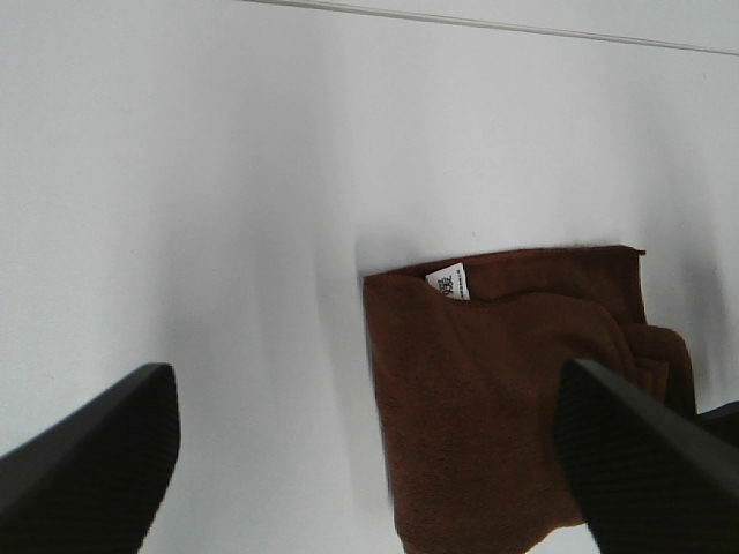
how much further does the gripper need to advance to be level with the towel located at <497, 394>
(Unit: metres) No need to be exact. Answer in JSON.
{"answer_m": 0.14}
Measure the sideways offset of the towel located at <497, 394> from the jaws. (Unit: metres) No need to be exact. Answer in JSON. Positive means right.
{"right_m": 0.07}
